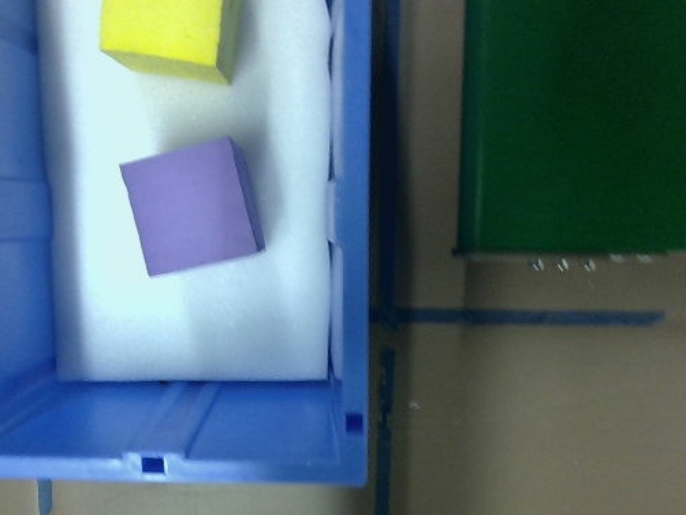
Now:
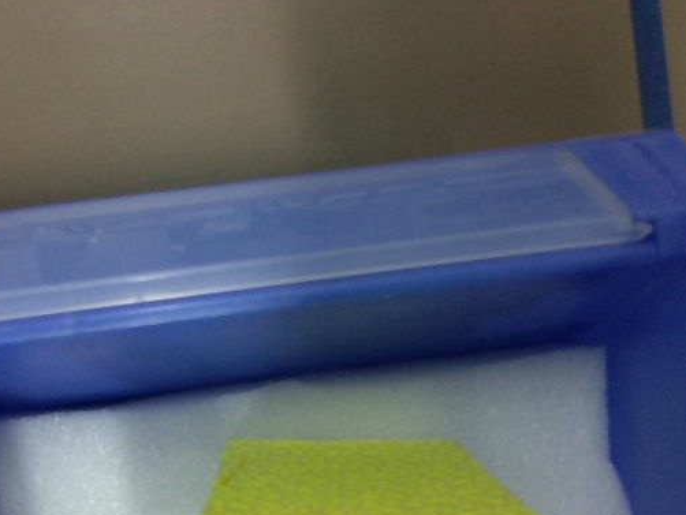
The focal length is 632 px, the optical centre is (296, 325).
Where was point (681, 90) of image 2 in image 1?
out of view
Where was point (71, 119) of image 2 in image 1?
out of view
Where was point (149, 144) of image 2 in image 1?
out of view
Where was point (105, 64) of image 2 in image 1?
out of view
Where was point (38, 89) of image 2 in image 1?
out of view
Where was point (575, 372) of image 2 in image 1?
out of view
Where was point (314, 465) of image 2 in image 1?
out of view
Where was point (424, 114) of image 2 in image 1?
out of view
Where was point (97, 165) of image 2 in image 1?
out of view
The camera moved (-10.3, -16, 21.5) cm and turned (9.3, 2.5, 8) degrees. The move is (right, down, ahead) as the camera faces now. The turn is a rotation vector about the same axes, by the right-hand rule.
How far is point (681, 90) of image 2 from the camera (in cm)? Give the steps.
Same point in image 1: out of view, so can't triangulate
Estimated depth ~ 20.2 cm
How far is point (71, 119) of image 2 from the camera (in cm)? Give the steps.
Same point in image 1: out of view, so can't triangulate
Estimated depth ~ 19.7 cm
